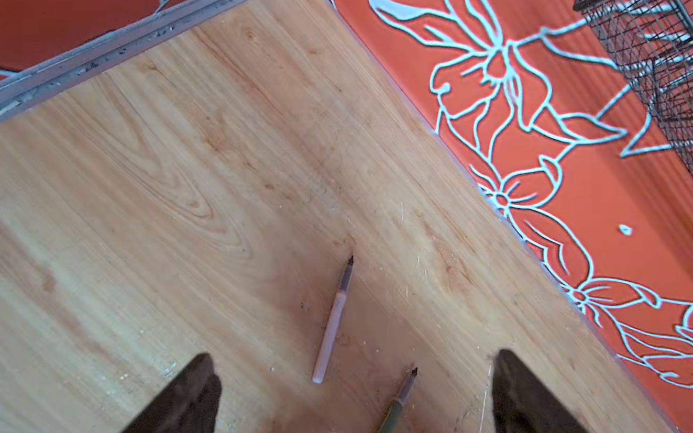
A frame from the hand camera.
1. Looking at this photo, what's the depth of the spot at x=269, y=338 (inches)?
13.6 in
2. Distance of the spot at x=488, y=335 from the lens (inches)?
20.0 in
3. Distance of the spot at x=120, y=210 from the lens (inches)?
11.9 in
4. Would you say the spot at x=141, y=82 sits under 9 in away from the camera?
nope
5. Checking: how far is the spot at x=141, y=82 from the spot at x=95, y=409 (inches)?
10.1 in
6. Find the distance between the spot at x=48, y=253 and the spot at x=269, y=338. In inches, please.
7.4 in
